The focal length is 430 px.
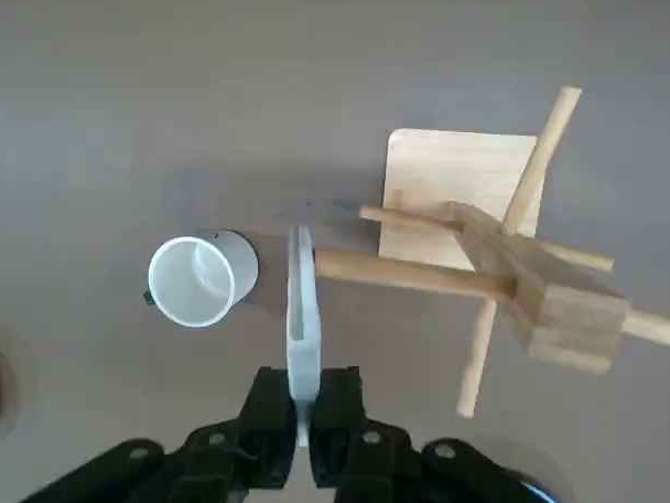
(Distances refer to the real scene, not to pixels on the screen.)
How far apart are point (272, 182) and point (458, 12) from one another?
0.849 feet

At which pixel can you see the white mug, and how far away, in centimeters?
(201, 279), 51.7 centimeters

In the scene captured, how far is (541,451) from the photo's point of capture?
1.603 ft

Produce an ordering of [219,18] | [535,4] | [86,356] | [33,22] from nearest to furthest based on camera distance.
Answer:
[535,4]
[219,18]
[33,22]
[86,356]

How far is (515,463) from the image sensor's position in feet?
1.63

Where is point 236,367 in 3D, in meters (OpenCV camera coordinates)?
(-0.125, 0.148, 0.539)

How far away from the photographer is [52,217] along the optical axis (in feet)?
1.79

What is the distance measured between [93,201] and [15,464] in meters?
0.43

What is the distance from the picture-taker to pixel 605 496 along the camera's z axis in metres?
0.48

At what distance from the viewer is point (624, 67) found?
1.332 feet

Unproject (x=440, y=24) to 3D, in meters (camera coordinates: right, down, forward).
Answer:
(0.106, -0.228, 0.428)

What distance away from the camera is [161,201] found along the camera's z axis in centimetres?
51.5

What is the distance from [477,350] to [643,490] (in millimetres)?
415

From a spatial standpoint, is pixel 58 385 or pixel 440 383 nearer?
pixel 440 383

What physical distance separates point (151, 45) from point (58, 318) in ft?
1.23

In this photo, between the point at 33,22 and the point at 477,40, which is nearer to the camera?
the point at 477,40

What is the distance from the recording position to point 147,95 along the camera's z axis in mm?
494

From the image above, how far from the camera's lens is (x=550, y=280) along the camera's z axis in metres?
0.14

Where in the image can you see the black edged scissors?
[299, 318]
